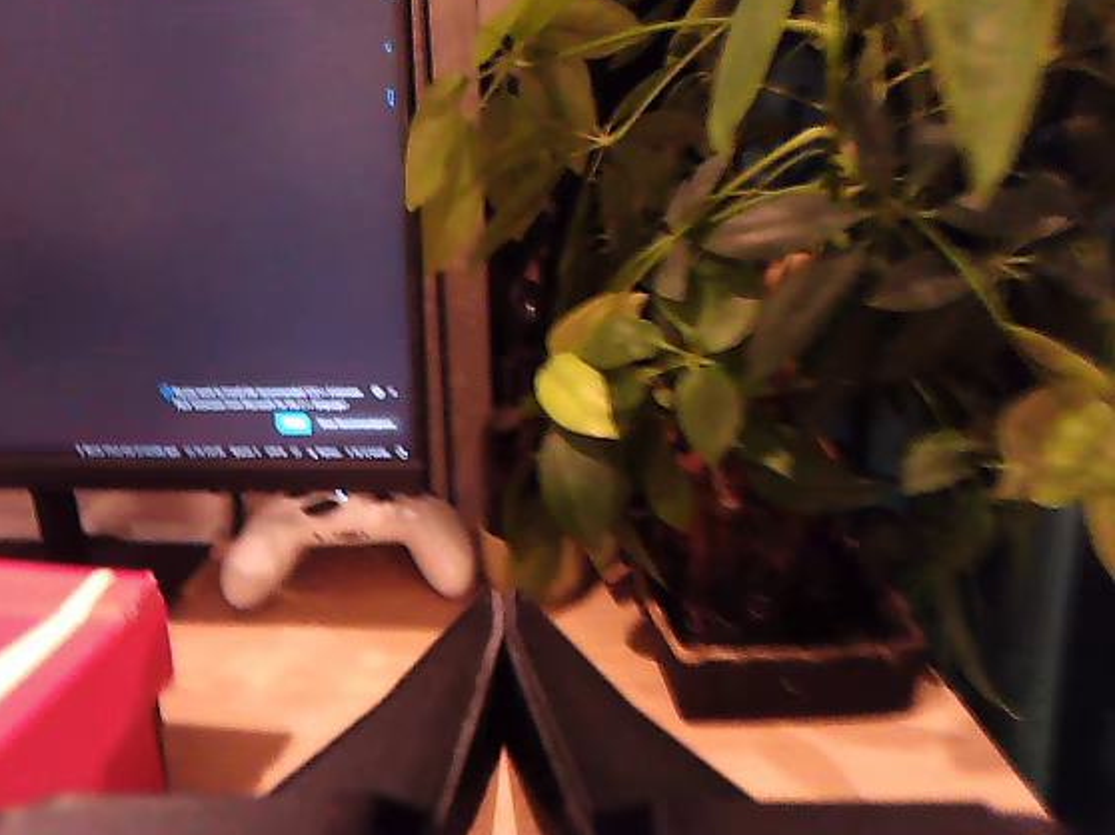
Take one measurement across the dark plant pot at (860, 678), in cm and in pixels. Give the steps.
Physical size ≈ 12.3 cm
Edge pixels: (656, 647), (923, 656)
Size in pixels = √((923 - 656)² + (656 - 647)²) = 267 px
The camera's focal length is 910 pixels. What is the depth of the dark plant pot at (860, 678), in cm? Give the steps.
Depth = focal length × physical size / size in pixels = 910 × 12.3 / 267 = 41.9 cm
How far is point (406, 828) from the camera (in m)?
0.07
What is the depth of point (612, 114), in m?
0.49
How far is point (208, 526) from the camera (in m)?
0.66
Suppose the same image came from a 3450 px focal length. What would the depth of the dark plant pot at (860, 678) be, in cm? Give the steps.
Depth = focal length × physical size / size in pixels = 3450 × 12.3 / 267 = 158.9 cm
